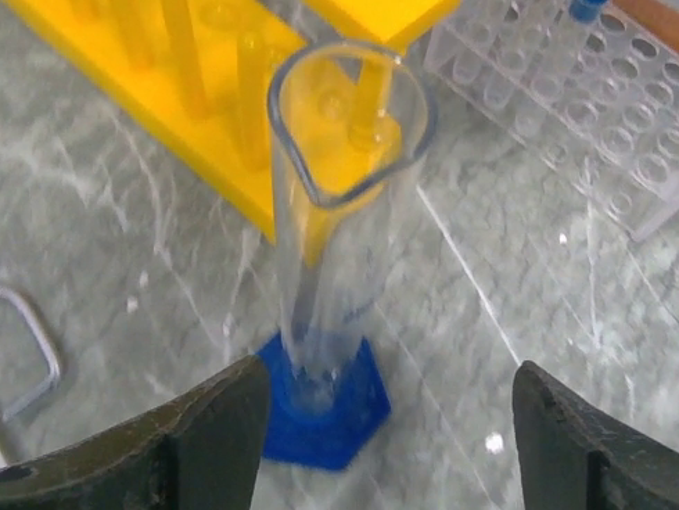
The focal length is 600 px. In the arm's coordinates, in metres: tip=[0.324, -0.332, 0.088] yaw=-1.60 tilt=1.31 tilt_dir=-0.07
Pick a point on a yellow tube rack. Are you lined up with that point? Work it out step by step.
Yellow tube rack: at (180, 46)
Going straight down, the gripper lands at: (361, 434)
Gap right in the image ≈ -0.072 m
Gap up in the image ≈ 0.117 m
Image right, in the arm's axes = (cos(yaw), sin(yaw)) = (cos(-1.60), sin(-1.60)) = (-0.029, -1.000)
Image up, in the arm's axes = (-sin(yaw), cos(yaw)) = (1.000, -0.029)
Move = gap right × image right + gap up × image up = -0.072 × (-0.029, -1.000) + 0.117 × (1.000, -0.029) = (0.119, 0.069) m
Goal = tip + move = (0.324, -0.332) + (0.119, 0.069) = (0.443, -0.263) m
Distance to move = √(0.119² + 0.069²) = 0.138 m
Lined up (within 0.02 m)? 0.138 ≥ 0.02, so no
